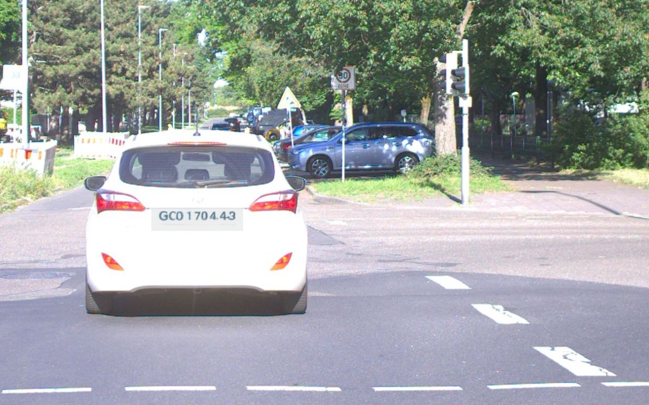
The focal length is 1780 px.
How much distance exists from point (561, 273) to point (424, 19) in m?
20.2

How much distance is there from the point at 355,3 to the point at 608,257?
61.5 ft

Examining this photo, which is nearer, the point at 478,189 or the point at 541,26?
the point at 478,189

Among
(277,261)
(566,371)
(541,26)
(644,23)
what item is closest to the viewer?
(566,371)

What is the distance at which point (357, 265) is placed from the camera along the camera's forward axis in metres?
19.7

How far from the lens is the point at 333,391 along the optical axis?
1045 cm

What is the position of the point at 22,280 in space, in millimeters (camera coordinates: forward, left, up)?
(17829, 3048, -781)

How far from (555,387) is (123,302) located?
4.31m

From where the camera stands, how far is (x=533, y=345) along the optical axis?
12805 millimetres

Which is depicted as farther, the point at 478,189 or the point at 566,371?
the point at 478,189

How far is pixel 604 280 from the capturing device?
18.0 metres

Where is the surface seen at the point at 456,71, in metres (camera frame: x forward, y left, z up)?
(43.01, -3.19, 3.14)

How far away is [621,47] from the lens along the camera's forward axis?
128 ft

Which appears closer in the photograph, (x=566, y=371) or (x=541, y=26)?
(x=566, y=371)

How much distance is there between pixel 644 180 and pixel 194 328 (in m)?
29.3

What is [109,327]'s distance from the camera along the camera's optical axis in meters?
13.6

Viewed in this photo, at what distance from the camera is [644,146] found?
49.7 meters

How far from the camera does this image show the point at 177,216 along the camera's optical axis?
13.3 meters

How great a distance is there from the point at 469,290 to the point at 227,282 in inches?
166

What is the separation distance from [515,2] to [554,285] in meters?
24.6

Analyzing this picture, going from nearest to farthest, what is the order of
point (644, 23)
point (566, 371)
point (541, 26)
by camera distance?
point (566, 371), point (644, 23), point (541, 26)

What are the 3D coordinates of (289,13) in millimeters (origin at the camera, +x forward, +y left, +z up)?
(42129, 826, 4456)

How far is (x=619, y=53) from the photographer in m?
39.5
